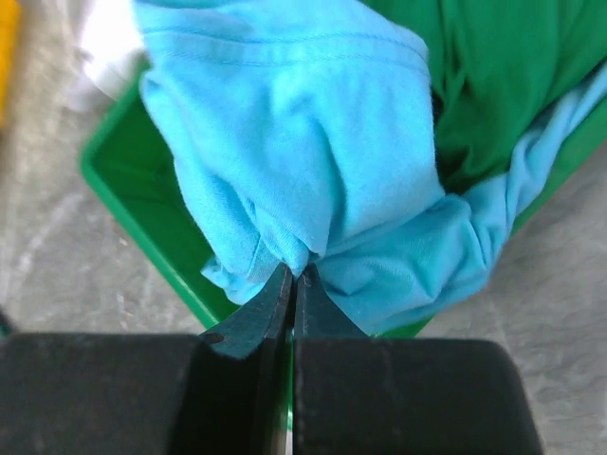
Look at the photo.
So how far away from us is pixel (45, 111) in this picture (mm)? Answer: Its depth is about 372 mm.
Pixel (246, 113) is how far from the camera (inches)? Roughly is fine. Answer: Looks like 5 in.
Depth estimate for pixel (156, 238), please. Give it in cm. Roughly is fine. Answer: I'd estimate 24 cm.
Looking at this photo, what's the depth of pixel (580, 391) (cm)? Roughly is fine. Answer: Its depth is about 21 cm.
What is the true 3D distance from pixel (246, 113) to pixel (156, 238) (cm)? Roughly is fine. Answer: Estimated: 15 cm.
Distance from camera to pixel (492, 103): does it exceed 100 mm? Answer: Yes.
